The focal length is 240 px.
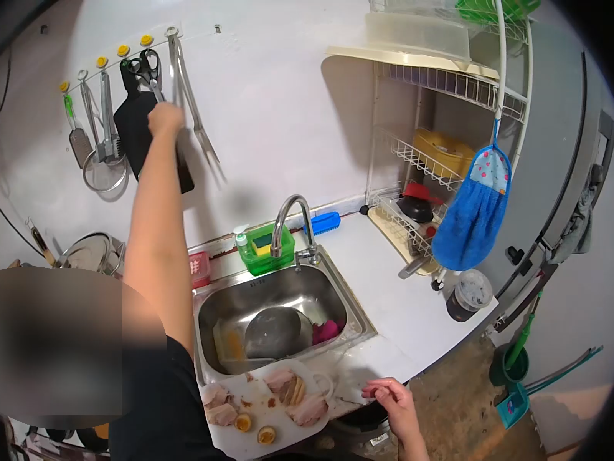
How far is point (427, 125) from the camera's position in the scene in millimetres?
694

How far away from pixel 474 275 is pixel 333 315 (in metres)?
0.440

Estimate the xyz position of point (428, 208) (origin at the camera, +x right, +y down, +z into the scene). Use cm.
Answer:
(42.8, -8.2, 74.6)

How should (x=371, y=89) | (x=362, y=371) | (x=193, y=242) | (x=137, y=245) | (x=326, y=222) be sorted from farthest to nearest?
(x=326, y=222)
(x=193, y=242)
(x=371, y=89)
(x=362, y=371)
(x=137, y=245)

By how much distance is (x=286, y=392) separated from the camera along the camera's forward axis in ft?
1.384

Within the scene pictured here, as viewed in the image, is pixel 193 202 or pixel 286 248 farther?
pixel 286 248

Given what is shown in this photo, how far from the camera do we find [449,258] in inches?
19.73

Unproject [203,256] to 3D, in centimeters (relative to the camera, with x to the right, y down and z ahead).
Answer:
(-32.7, 8.0, 69.4)

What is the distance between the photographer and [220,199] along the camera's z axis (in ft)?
2.076

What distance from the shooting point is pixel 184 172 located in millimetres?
460

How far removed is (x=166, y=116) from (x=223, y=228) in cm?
44.6

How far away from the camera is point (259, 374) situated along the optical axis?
456 mm

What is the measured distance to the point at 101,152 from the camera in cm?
36.8

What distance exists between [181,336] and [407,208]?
2.535 ft

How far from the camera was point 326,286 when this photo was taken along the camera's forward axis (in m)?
0.719

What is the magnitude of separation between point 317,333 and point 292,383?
0.869ft

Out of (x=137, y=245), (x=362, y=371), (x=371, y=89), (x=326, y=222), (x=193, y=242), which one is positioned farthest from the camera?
(x=326, y=222)

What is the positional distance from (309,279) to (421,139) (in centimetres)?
54.9

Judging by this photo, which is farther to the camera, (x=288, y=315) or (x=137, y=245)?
(x=288, y=315)

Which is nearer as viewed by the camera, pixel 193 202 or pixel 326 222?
pixel 193 202

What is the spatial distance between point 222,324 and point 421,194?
33.37 inches

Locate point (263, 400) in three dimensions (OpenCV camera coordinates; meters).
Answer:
(-0.086, 0.371, 0.411)

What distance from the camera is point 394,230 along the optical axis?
80.2 cm
